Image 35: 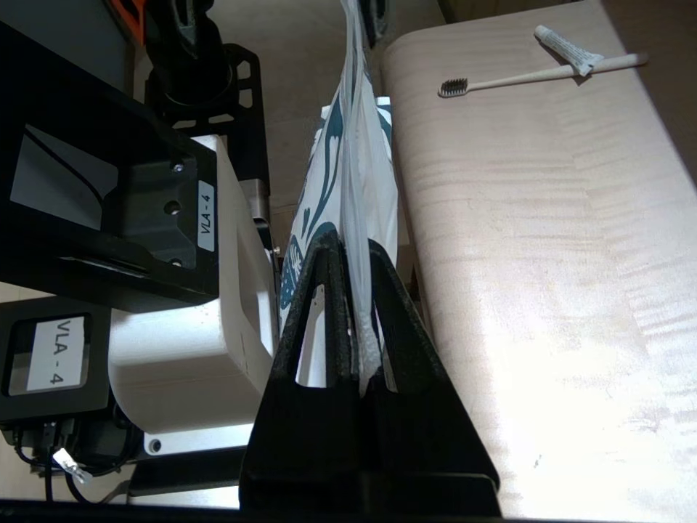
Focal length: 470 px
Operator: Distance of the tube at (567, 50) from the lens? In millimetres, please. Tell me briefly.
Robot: 435mm, roughly.
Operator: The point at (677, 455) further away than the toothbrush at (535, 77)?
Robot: no
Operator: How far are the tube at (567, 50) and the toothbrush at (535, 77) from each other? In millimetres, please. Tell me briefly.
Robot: roughly 36mm
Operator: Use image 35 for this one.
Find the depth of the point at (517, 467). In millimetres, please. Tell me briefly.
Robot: The point at (517, 467) sits about 314mm away.
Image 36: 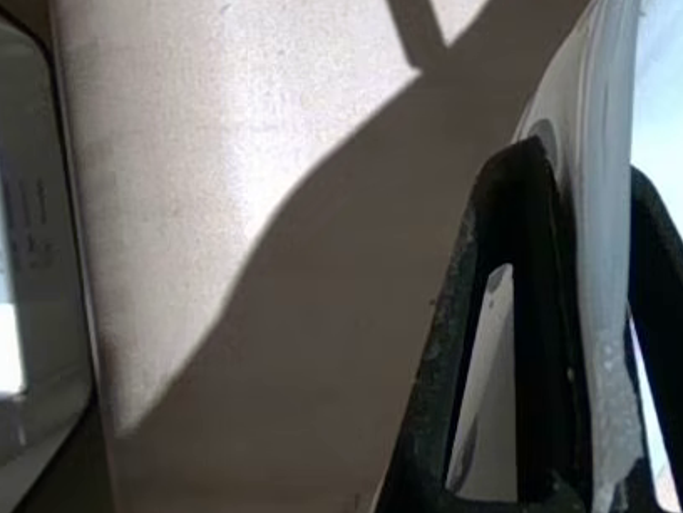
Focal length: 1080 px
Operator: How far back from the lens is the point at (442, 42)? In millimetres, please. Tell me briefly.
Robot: It's about 253mm away.
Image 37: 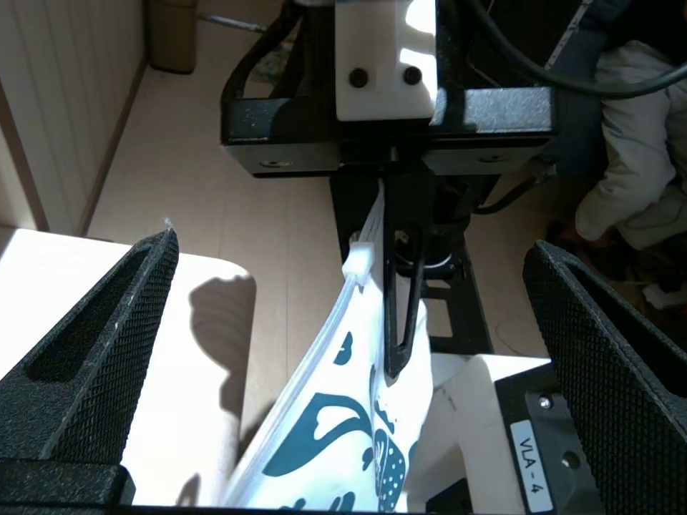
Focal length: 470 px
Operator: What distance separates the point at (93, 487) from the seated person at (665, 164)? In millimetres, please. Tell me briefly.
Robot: The distance is about 1593mm.
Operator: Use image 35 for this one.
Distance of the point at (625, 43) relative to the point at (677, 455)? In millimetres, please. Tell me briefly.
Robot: Approximately 353mm.
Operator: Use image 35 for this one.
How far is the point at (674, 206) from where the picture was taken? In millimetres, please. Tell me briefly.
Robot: About 379mm.
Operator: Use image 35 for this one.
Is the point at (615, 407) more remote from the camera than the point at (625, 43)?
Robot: no
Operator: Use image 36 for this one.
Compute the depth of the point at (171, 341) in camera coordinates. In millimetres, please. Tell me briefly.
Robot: 239mm, roughly.
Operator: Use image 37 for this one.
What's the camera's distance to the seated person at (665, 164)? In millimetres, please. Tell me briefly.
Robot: Approximately 1332mm.
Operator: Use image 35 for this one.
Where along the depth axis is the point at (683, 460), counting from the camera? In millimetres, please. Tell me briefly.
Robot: 309mm or so.
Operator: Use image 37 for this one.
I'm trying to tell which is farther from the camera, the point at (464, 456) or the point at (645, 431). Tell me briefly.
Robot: The point at (464, 456) is further.
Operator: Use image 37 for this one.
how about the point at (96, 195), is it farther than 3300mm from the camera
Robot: no
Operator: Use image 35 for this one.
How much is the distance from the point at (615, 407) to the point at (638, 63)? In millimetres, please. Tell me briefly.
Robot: They're about 303mm apart.
